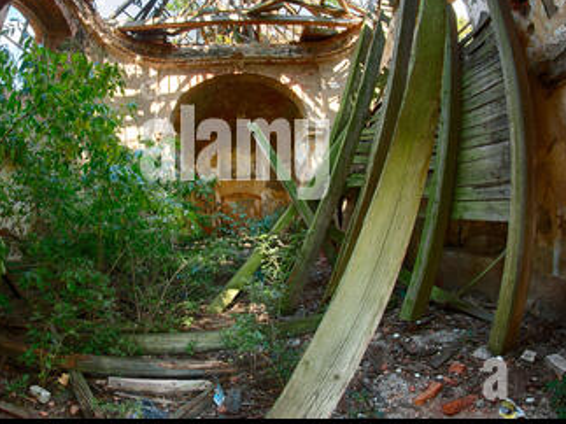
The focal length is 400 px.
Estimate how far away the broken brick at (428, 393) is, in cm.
209.6
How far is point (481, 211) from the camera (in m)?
2.593
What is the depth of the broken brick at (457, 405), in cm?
195.2
